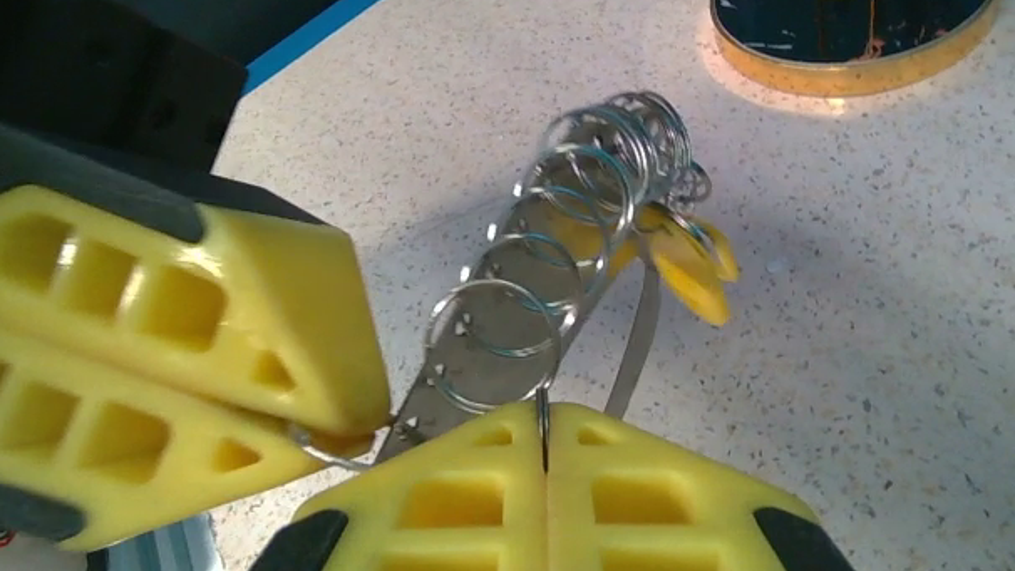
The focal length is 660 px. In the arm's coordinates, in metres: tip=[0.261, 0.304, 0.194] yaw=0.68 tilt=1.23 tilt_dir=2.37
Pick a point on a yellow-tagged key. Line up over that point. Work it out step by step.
Yellow-tagged key: at (690, 267)
Where the gripper would land: below the picture
Gap right in the picture ≈ 0.023 m
Gap up in the picture ≈ 0.049 m
Picture right, in the arm's axes = (cos(yaw), sin(yaw)) = (cos(0.68), sin(0.68)) = (0.778, 0.629)
Picture up, in the arm's axes = (-sin(yaw), cos(yaw)) = (-0.629, 0.778)
Move = gap right * picture right + gap up * picture up = 0.023 * (0.778, 0.629) + 0.049 * (-0.629, 0.778) = (-0.013, 0.053) m
Goal = tip + move = (0.261, 0.304) + (-0.013, 0.053) = (0.248, 0.357) m
Distance to move = sqrt((-0.013)^2 + 0.053^2) = 0.055 m
Already lined up (within 0.02 m)? 0.055 >= 0.02, so no
